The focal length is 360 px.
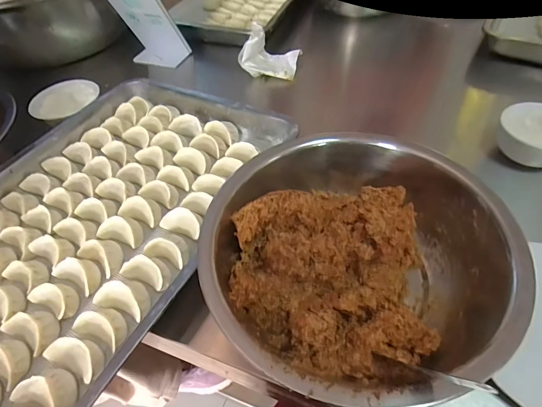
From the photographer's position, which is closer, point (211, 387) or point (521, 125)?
point (521, 125)

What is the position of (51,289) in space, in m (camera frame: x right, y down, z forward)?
(-0.237, 0.093, 0.387)

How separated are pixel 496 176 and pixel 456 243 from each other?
0.870 feet

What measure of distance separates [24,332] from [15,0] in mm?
584

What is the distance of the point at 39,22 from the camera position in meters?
0.685

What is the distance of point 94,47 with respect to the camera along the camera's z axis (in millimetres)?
797

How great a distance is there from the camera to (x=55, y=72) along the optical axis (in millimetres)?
788

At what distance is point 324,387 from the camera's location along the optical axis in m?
0.250

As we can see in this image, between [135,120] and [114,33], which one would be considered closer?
[135,120]

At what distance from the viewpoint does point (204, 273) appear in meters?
0.318

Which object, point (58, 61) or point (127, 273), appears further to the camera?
point (58, 61)

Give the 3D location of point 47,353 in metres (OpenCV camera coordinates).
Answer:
(-0.216, 0.145, 0.345)

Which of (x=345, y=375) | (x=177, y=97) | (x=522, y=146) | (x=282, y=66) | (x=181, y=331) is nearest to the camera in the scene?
(x=345, y=375)

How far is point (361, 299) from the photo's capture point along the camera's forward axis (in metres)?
0.332

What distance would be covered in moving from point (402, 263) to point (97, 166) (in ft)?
1.418

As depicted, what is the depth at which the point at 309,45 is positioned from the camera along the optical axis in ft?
3.002

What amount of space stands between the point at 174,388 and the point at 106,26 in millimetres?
756

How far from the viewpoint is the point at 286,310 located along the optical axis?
0.342 m

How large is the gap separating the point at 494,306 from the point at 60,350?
398mm

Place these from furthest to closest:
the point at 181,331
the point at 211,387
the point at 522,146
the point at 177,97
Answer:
the point at 211,387
the point at 177,97
the point at 522,146
the point at 181,331

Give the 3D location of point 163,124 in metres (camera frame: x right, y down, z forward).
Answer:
(-0.175, -0.129, 0.582)

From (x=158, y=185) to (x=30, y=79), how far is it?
530 millimetres

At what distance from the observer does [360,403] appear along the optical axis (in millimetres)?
241
